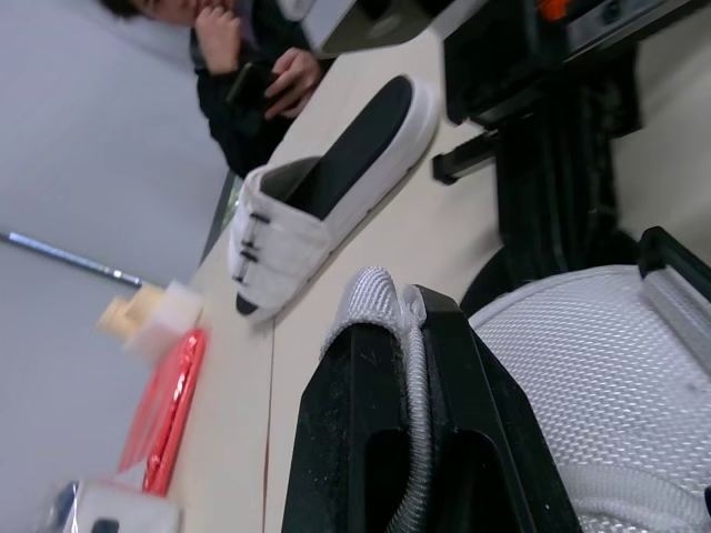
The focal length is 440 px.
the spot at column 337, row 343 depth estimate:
71 mm
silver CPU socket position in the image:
Not in this picture
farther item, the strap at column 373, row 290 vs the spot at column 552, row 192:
The spot at column 552, row 192
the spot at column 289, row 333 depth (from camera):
372 mm
